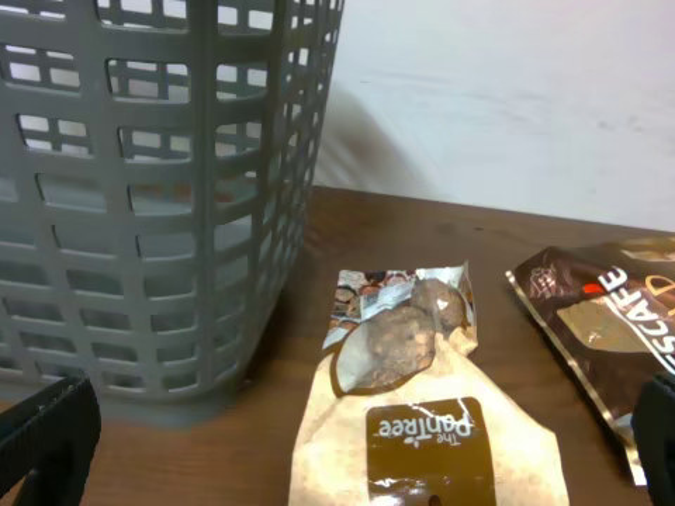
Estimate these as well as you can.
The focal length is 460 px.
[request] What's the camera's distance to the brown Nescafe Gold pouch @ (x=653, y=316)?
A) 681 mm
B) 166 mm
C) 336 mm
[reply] C
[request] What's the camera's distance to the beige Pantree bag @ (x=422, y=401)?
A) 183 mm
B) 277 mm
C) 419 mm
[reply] B
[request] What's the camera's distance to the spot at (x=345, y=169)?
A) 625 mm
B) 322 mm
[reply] A
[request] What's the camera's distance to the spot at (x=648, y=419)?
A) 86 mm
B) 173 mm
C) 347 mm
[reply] A
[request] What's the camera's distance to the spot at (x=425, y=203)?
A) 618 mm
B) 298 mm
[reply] A
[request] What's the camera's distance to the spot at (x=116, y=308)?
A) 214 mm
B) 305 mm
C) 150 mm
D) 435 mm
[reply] A
